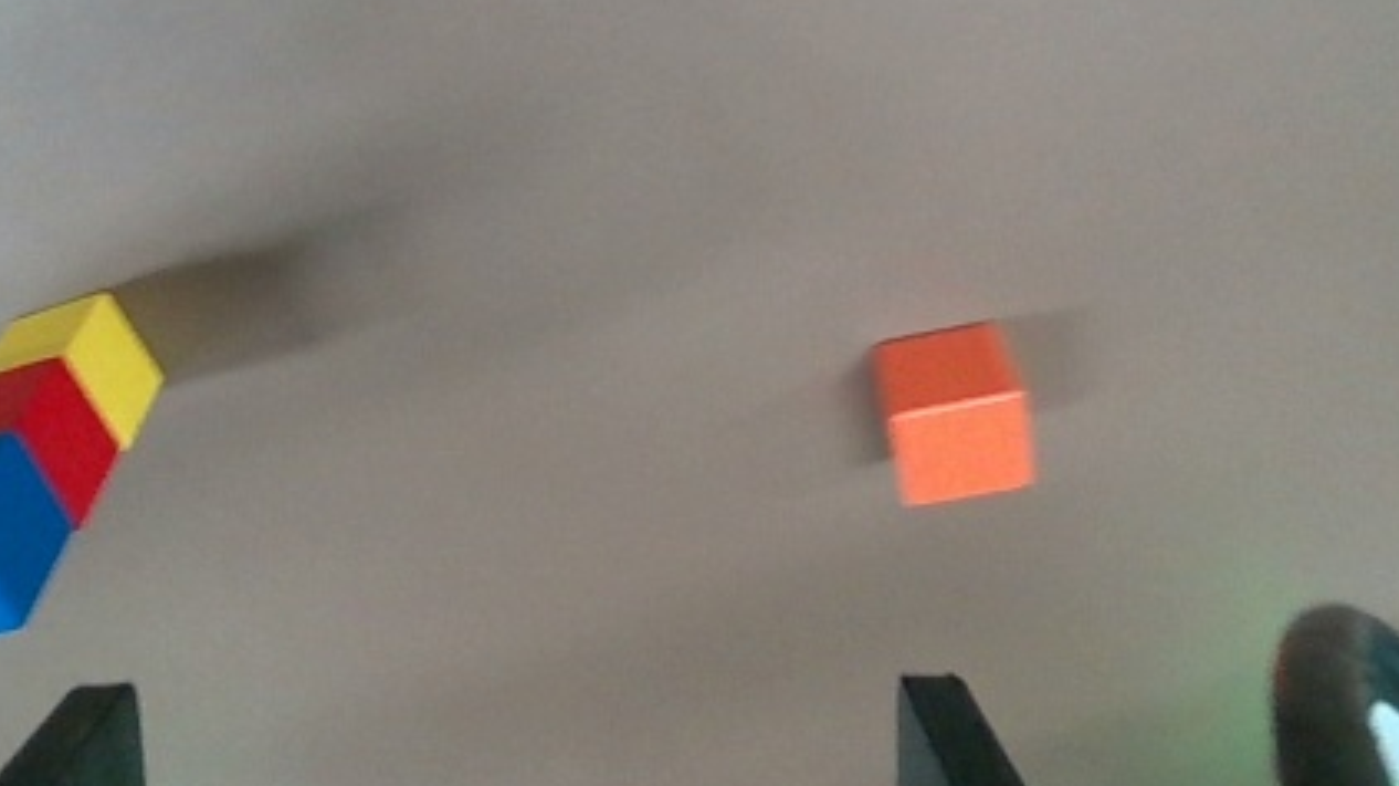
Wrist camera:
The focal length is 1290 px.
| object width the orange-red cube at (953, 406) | 5 cm. |
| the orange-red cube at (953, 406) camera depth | 50 cm. |
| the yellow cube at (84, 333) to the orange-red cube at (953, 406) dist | 35 cm. |
